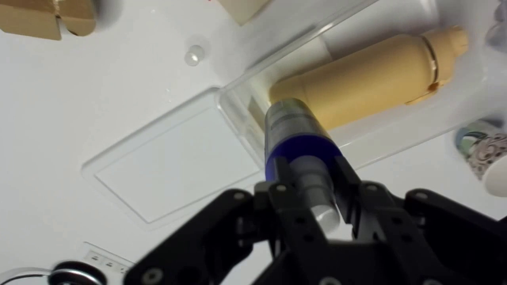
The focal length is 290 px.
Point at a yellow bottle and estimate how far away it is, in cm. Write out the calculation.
Pixel: (391, 74)
Endpoints: (361, 50), (385, 109)
Size in the image = √((385 - 361)² + (109 - 50)²) = 64 px
Actual size ≈ 8.4 cm
Distance from the camera = focal length × actual size / size in the image = 290 × 8.4 / 64 = 38.1 cm
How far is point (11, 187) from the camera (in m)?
0.602
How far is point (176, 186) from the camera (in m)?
0.577
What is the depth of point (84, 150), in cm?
54.2
